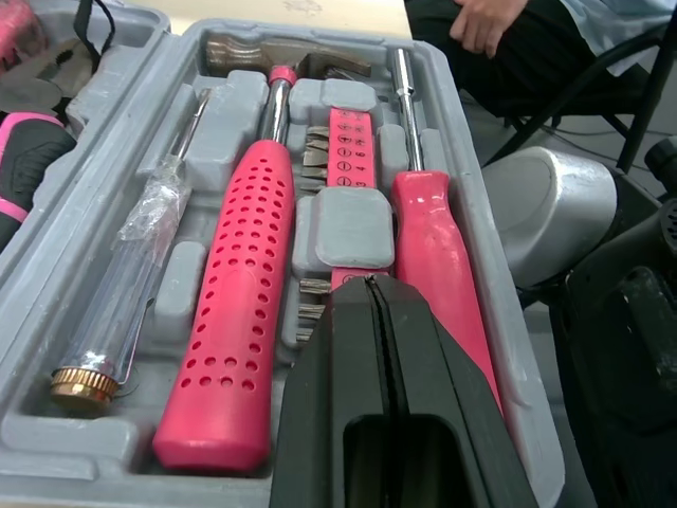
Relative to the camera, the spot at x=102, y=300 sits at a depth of 106 mm.
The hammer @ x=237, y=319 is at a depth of 100 mm.
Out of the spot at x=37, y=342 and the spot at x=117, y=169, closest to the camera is the spot at x=37, y=342.
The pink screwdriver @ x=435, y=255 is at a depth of 117 mm.
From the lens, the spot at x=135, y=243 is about 116 mm away.
